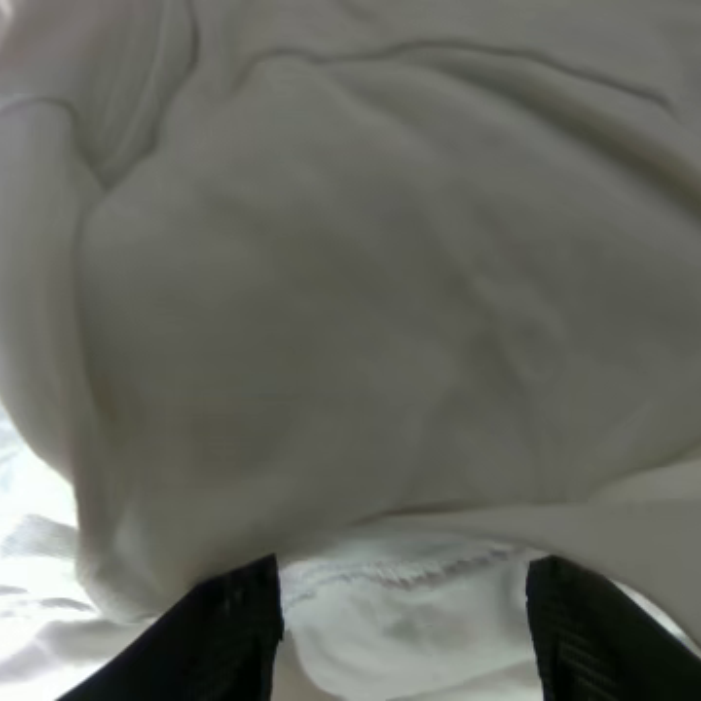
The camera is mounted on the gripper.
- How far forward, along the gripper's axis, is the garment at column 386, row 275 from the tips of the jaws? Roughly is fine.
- ~2 cm
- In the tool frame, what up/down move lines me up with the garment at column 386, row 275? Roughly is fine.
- 4 cm up
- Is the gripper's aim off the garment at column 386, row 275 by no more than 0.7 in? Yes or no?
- no
